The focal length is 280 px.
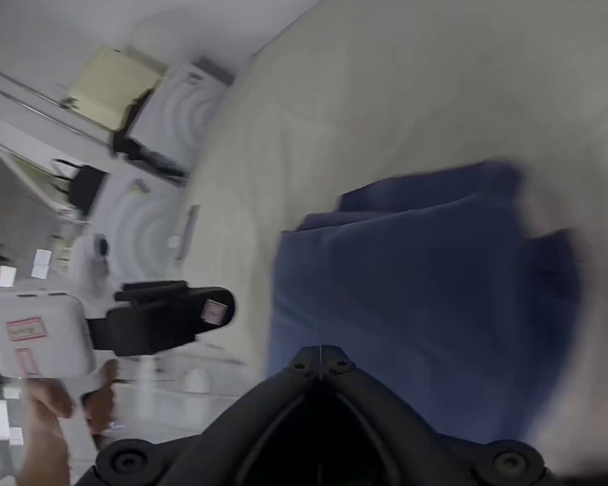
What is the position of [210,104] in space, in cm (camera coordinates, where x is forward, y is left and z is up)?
(127.4, 49.1, 70.9)

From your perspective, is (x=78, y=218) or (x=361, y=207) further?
(x=78, y=218)

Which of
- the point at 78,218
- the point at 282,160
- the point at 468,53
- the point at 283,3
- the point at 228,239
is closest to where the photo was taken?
the point at 468,53

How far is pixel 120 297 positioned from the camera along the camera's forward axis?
0.594 ft

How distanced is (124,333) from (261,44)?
146.9 cm

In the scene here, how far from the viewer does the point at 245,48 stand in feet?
3.959

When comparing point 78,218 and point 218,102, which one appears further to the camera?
point 218,102

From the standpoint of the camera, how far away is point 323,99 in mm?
387

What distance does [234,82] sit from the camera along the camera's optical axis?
115.4 centimetres

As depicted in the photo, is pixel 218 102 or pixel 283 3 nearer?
pixel 283 3

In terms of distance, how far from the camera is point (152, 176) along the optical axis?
1.093 m

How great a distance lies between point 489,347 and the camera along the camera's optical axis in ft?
0.403

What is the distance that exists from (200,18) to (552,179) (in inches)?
62.49

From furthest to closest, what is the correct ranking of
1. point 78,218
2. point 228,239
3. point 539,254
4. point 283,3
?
point 78,218
point 283,3
point 228,239
point 539,254

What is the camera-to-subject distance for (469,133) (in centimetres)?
18.1

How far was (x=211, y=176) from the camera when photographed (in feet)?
2.487

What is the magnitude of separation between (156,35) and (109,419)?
1.799 m

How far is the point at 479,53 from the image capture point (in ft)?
0.615

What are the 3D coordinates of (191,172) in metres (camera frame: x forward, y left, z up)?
(1.047, 0.460, 0.281)

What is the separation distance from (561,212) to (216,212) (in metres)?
0.600

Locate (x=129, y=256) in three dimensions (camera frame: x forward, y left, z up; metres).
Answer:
(1.012, 0.721, -0.062)

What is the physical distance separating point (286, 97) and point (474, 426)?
1.911 ft

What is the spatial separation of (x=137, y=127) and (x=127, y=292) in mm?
1184
